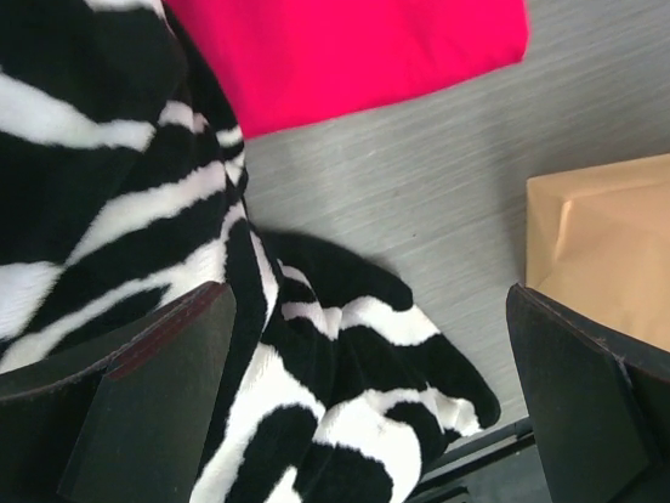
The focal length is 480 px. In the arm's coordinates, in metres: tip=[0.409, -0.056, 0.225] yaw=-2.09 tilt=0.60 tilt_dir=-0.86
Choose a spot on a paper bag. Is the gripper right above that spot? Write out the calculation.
Paper bag: at (649, 247)
Where the gripper would land: (306, 170)
Error right in the picture ~ 0.179 m
Error up in the picture ~ -0.027 m
Picture right, in the arm's axes = (cos(yaw), sin(yaw)) = (cos(-2.09), sin(-2.09)) = (-0.496, -0.868)
Picture up, in the arm's axes = (-sin(yaw), cos(yaw)) = (0.868, -0.496)
Move = error right * picture right + error up * picture up = 0.179 * (-0.496, -0.868) + (-0.027) * (0.868, -0.496) = (-0.112, -0.142) m
Target = tip + move = (0.409, -0.056) + (-0.112, -0.142) = (0.297, -0.198) m
Length of the move = sqrt((-0.112)**2 + (-0.142)**2) = 0.181 m
Lined up (within 0.02 m)? 0.181 >= 0.02, so no
